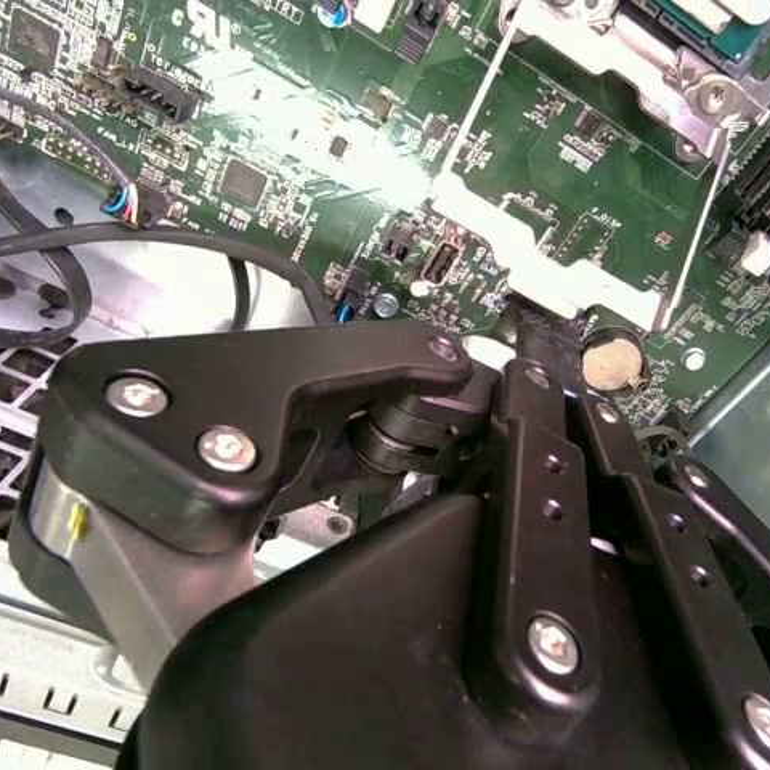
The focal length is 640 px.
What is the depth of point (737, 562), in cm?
10.6
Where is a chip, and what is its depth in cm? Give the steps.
Position in the image: (244, 183)
Opposite edges: (223, 173), (261, 193)
Span in pixels = sqrt((261 - 223)**2 + (193 - 173)**2) = 43 px
Physical span ~ 1.2 cm
Depth = focal length * physical span / span in pixels = 640 * 1.2 / 43 = 17.9 cm
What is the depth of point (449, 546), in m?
0.079
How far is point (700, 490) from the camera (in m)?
0.116
